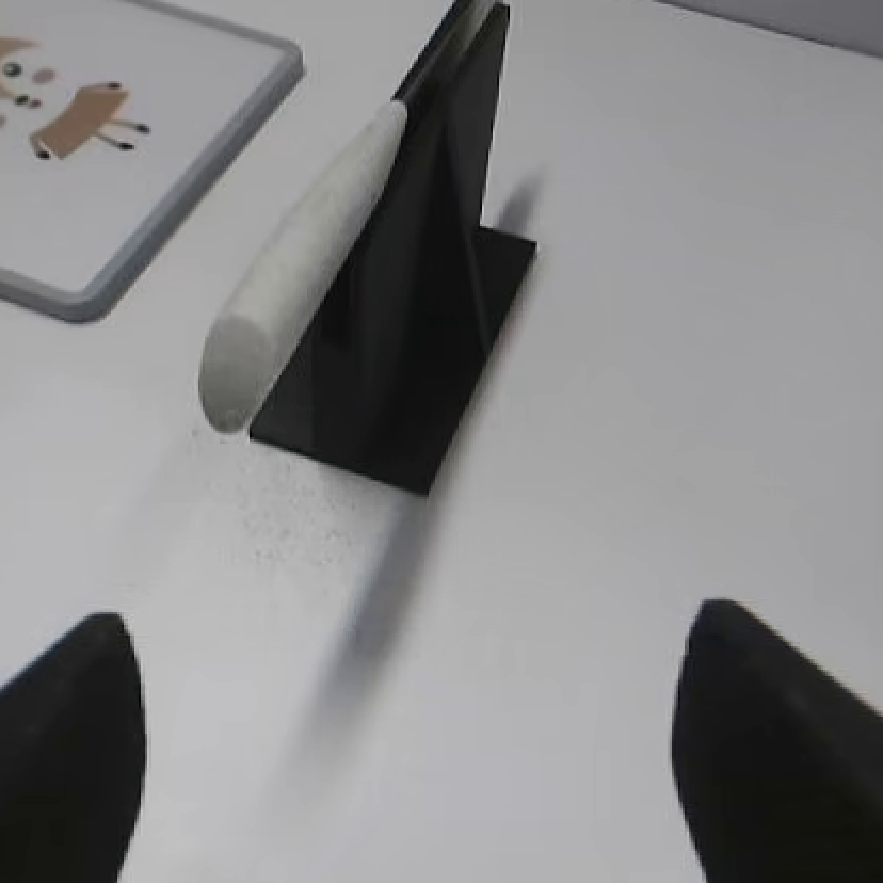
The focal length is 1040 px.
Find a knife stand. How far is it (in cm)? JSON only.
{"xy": [402, 299], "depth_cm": 38.9}
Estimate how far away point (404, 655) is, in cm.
37.3
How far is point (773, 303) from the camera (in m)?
0.483
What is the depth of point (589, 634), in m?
0.382
